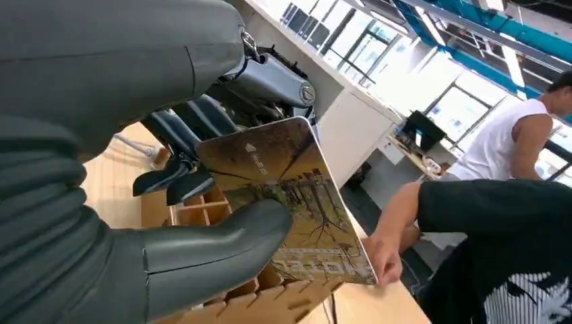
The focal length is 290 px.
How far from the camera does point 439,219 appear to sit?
0.619 meters

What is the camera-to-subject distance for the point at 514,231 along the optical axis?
22.73 inches

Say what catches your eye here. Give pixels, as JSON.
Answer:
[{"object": "card", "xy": [287, 195]}]

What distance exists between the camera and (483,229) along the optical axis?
0.597 metres

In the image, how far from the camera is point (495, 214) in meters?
0.583

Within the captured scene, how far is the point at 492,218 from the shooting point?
0.585 m
